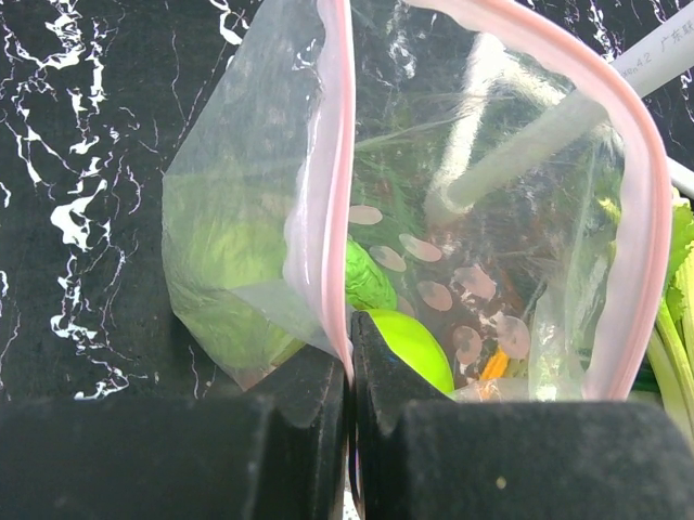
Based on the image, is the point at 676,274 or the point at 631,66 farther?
the point at 676,274

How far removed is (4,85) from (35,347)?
0.204m

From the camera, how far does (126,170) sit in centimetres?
37.3

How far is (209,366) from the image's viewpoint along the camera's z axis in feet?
1.162

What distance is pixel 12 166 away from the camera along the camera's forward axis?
349 mm

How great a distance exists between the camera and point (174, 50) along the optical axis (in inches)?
16.21

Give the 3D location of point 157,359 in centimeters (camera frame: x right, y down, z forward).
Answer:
(-13.9, 7.3, 34.5)

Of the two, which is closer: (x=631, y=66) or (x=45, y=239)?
(x=631, y=66)

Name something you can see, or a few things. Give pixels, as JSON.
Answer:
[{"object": "cabbage", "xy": [232, 272]}, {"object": "green apple", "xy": [413, 347]}]

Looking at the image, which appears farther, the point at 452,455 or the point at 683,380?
the point at 683,380

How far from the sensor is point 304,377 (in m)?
0.090

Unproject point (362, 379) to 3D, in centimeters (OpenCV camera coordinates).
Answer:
(0.3, 2.3, 9.1)

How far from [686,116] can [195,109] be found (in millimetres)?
617

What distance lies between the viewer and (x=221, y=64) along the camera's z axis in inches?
16.62

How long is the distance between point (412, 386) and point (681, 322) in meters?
0.419

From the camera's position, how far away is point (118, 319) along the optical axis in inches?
13.56

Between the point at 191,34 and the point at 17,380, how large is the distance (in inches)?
12.34

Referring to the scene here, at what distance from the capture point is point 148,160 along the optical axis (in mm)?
380
